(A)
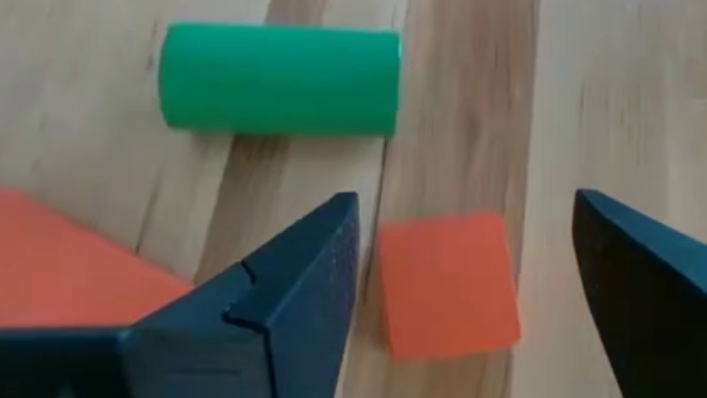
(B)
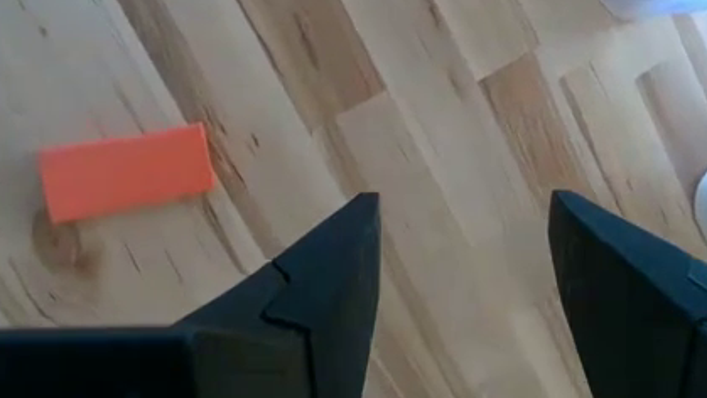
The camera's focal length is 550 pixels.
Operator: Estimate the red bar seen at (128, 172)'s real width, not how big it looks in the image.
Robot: About 2.8 cm
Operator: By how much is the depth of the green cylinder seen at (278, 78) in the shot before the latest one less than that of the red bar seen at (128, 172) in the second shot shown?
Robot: 7.5 cm
